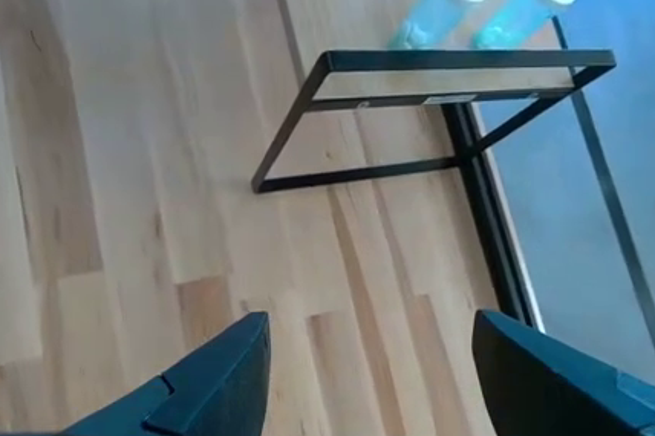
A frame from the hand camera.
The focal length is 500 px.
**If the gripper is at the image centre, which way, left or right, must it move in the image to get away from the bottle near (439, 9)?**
left

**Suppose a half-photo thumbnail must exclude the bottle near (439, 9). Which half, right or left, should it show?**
left

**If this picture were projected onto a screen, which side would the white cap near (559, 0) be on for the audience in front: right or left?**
right

